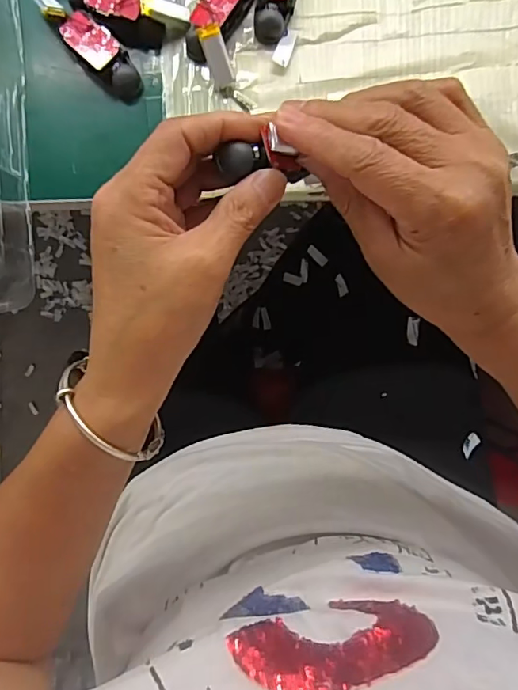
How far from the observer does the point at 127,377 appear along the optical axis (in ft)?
0.76

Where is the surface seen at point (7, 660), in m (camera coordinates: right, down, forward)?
(-0.138, 0.173, 0.287)

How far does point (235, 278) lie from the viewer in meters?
1.06

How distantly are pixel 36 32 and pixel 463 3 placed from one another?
27.6 centimetres

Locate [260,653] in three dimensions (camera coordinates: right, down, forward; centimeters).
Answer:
(0.0, 14.0, 24.0)

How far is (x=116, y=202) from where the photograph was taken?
219mm

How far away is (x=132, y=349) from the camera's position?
227mm

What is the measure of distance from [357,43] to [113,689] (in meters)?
0.38

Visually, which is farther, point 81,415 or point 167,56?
point 167,56

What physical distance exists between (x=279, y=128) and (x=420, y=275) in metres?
0.09

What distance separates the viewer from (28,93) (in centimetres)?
33.0

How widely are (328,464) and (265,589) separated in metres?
0.11

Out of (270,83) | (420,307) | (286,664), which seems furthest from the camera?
(270,83)

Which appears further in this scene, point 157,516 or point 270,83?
point 157,516

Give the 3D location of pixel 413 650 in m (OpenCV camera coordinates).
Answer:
(0.067, 0.132, 0.231)

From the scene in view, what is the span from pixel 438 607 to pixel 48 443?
208 millimetres

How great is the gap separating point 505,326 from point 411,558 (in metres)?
0.15

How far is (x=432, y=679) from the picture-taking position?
0.712 ft

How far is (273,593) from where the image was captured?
291mm

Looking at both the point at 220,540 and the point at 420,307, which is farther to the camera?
the point at 220,540

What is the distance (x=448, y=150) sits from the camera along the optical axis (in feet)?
0.71

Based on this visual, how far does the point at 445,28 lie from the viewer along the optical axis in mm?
332

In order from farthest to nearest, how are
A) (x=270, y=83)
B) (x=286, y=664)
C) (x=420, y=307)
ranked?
(x=270, y=83), (x=420, y=307), (x=286, y=664)
